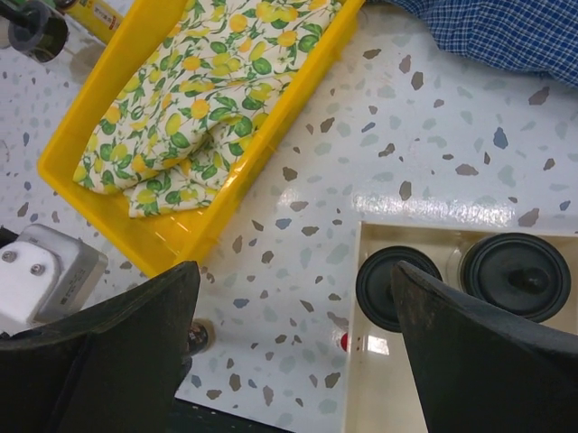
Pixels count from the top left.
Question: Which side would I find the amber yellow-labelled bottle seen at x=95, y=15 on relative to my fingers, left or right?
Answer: Left, as far as I can tell.

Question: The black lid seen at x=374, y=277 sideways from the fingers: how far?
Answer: That's 5.8 centimetres to the right.

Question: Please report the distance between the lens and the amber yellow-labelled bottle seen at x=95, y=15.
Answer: It's 41.2 centimetres away.

